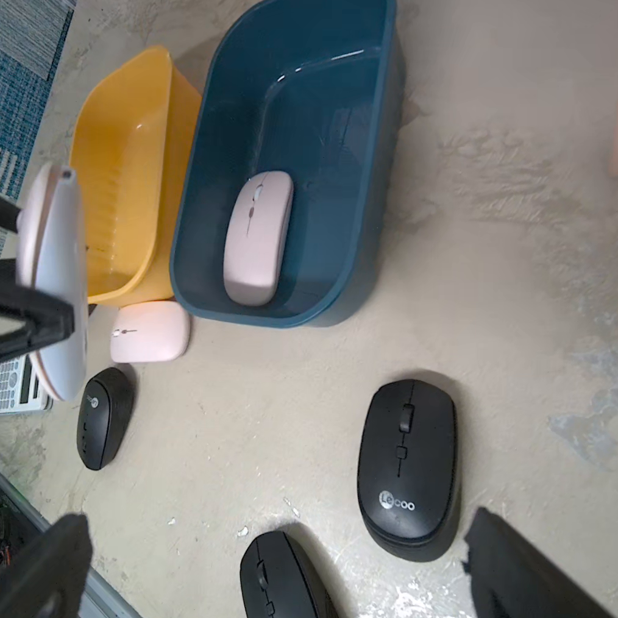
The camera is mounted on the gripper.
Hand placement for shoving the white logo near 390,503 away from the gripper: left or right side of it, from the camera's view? left
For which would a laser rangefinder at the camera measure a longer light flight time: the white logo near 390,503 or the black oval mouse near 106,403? the black oval mouse
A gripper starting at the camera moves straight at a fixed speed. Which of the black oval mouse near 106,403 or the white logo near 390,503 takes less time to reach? the white logo
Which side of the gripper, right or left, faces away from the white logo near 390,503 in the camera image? left
